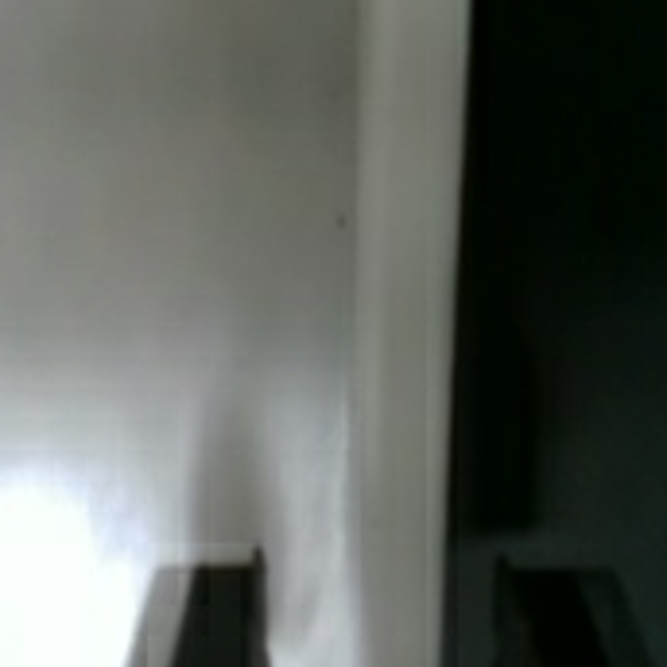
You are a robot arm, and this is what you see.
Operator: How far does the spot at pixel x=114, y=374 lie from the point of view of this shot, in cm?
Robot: ~7.6 cm.
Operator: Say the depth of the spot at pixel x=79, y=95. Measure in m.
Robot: ~0.069 m.
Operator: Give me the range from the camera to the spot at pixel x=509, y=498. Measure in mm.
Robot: ~82 mm.
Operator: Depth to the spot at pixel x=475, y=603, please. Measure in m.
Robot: ~0.086 m.
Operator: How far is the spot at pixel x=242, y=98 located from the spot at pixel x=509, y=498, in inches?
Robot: ~1.8 in.
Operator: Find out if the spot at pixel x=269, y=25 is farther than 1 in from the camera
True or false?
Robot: True.
